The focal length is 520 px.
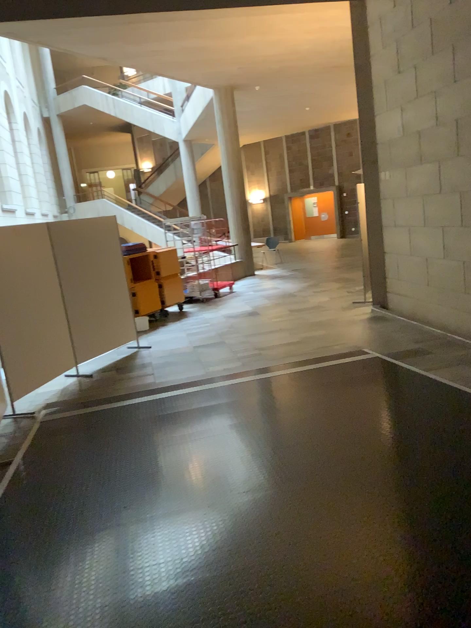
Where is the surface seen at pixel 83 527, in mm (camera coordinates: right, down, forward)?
(-839, 1180, 2854)

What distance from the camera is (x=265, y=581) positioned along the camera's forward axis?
2191 mm

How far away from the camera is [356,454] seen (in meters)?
3.29

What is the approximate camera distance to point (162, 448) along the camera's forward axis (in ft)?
12.5

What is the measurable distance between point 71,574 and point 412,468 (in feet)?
6.22

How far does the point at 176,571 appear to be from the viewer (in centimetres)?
234

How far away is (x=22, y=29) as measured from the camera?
327 cm

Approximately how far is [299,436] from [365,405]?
0.79m

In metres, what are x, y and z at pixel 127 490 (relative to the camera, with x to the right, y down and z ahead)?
(-0.67, 1.10, 3.22)

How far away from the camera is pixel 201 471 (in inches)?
131

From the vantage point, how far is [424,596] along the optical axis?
200 cm

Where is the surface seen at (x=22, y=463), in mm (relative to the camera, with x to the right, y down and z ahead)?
(-1682, 1189, 4086)

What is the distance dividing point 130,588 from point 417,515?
1387 millimetres

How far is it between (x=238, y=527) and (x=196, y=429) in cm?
152

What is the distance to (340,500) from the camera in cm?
275

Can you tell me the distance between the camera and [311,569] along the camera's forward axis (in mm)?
2225
